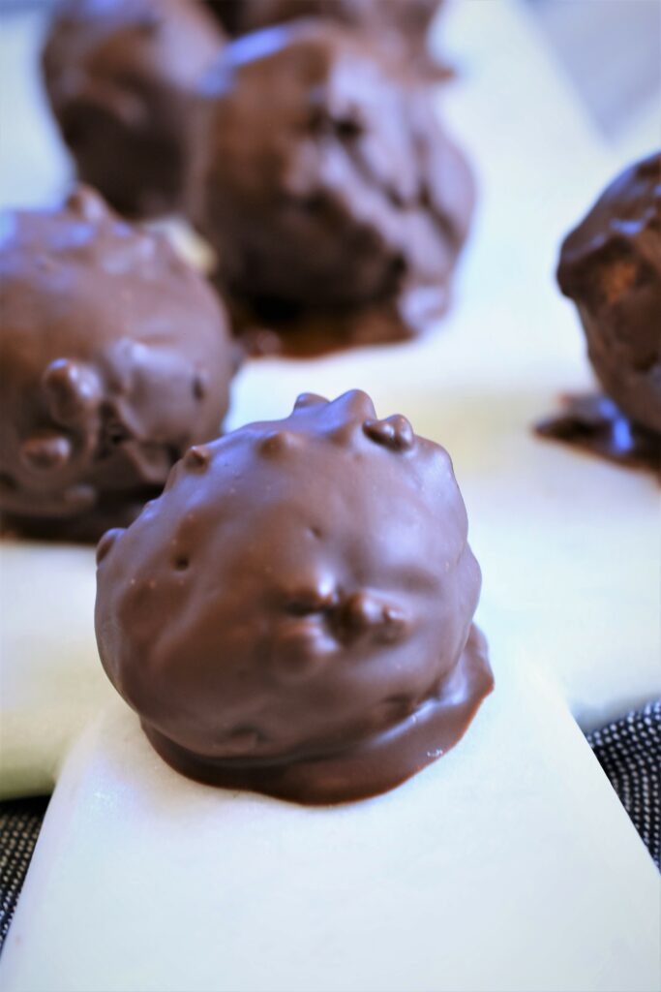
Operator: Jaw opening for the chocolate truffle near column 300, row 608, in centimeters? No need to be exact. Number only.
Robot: 4
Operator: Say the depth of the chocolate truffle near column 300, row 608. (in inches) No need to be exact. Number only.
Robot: 6
